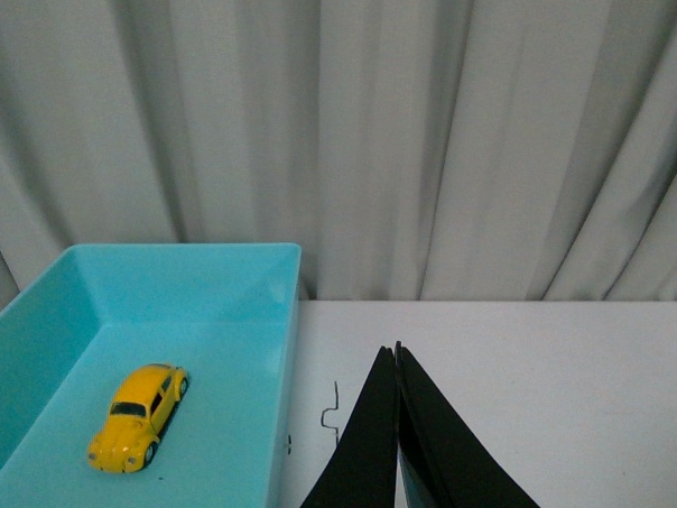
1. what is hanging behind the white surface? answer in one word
curtains
2. If you measured straight from the yellow beetle toy located at (138, 415) to the teal bin located at (246, 317) with a ruler, what would you get? Report lengths in metres. A rough figure will do. Digits only.
0.16
3. Find the distance between point (618, 316) and the camera. Report lengths in metres. A rough figure will do. Digits only.
0.53
4. Which one's nearer, point (627, 121) or point (22, 264)?
point (627, 121)
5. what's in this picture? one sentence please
a yellow toy car sits in a light blue bin on a white surface, with grey curtains behind and black gripper fingers at the bottom.
6. Is it the yellow beetle toy located at (138, 415) or the teal bin located at (246, 317) that's farther from the camera?
teal bin
